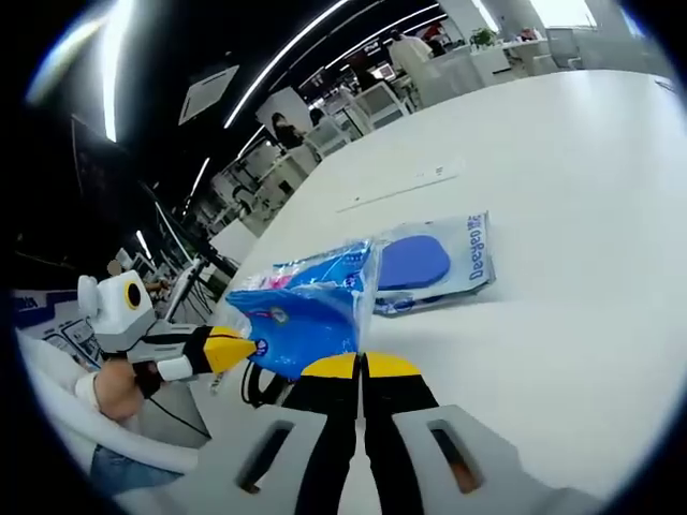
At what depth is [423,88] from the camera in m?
1.165

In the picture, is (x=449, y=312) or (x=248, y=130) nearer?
(x=449, y=312)

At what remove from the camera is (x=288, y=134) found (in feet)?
10.769

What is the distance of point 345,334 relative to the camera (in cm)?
13.8

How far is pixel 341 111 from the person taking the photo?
10.106 feet

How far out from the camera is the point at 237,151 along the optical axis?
14.867 feet

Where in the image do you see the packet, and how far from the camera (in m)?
(306, 311), 0.157 m

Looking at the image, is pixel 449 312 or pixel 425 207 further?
pixel 425 207

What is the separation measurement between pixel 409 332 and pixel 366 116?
104.94 inches

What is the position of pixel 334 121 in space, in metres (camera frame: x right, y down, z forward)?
(-0.291, -1.774, 2.760)

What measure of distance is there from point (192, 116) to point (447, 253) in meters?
4.070

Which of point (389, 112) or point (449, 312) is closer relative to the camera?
point (449, 312)

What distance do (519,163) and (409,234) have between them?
0.219 m

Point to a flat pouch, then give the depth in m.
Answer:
(435, 263), 0.238 m

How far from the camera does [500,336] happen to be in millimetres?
156

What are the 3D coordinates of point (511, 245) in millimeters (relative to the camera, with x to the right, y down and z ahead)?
(170, -6, 204)

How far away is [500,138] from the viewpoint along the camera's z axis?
33.5cm

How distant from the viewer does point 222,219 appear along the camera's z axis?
4937 mm

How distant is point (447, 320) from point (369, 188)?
38.8cm
